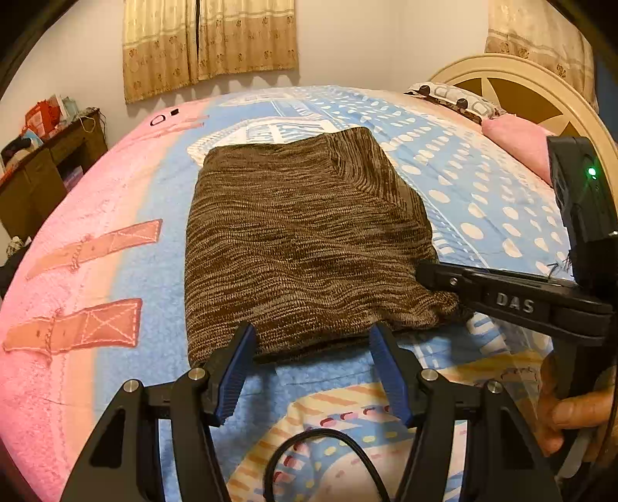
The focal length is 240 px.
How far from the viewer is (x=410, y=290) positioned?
0.481 ft

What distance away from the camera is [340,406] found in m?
0.10

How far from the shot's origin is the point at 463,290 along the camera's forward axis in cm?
12.7

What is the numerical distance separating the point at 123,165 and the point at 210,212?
14.16 inches

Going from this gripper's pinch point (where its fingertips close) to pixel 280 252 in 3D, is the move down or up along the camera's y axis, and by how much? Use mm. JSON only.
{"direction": "up", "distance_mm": 44}

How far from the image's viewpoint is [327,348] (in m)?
0.13

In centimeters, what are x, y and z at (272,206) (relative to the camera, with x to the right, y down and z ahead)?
(-3.2, -4.9, 18.7)

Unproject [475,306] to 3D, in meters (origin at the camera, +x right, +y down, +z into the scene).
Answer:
(0.102, 0.025, 0.121)

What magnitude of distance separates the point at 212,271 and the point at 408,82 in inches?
89.90

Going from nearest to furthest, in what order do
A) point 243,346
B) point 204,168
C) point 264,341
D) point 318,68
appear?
point 243,346, point 264,341, point 204,168, point 318,68

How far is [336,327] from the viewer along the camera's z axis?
12.4 centimetres

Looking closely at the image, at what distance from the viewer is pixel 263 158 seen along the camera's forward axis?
0.24 metres

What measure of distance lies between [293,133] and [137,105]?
1.91m

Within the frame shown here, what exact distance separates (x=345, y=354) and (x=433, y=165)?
29.9cm

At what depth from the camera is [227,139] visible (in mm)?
348

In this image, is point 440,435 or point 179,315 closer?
point 440,435

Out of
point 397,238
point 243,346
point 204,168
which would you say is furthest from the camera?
point 204,168

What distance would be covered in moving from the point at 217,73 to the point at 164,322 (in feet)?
6.36

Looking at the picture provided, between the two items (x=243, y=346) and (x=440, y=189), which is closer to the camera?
(x=243, y=346)

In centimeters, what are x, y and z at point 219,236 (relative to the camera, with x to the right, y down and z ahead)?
(-6.2, -2.0, 15.2)

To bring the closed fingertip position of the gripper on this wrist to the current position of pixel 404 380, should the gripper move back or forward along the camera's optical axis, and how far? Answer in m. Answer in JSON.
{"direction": "back", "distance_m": 0.060}

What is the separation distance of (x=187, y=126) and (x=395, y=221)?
0.56 metres

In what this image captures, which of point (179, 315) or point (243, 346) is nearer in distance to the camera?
point (243, 346)

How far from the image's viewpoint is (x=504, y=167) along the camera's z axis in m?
0.35

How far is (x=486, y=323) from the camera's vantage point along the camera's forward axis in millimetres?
136

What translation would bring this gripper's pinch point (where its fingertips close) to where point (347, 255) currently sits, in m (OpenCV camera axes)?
(0.024, -0.042, 0.027)

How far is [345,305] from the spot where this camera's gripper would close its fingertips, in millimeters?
24
